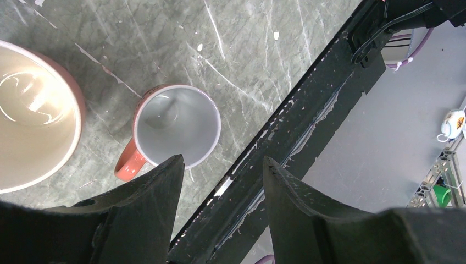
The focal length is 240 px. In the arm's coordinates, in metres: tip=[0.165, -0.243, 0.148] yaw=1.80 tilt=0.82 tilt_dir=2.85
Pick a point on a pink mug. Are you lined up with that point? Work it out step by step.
Pink mug: at (176, 124)
Going straight down, the gripper lands at: (171, 128)
Error right in the image ≈ 0.006 m
Error up in the image ≈ 0.005 m
Image right, in the arm's axes = (cos(yaw), sin(yaw)) = (cos(1.80), sin(1.80)) = (-0.227, 0.974)
Image up, in the arm's axes = (-sin(yaw), cos(yaw)) = (-0.974, -0.227)
Move = error right × image right + error up × image up = 0.006 × (-0.227, 0.974) + 0.005 × (-0.974, -0.227) = (-0.006, 0.005) m
Goal = tip + move = (0.165, -0.243) + (-0.006, 0.005) = (0.159, -0.238) m
Distance to move = √((-0.006)² + 0.005²) = 0.008 m
Lined up (within 0.02 m)? 0.008 < 0.02, so yes
